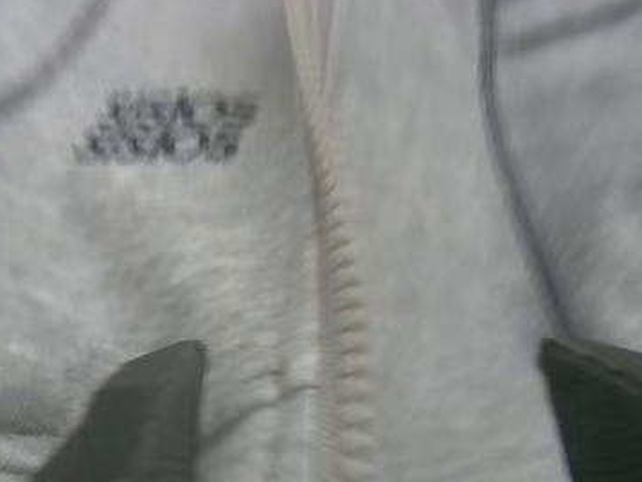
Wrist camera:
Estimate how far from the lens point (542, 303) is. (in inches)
6in
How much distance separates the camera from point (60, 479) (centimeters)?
7cm
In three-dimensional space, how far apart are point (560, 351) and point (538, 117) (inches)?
4in
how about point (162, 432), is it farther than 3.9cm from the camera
yes
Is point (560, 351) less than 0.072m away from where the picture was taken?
no
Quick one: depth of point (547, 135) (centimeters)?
17cm
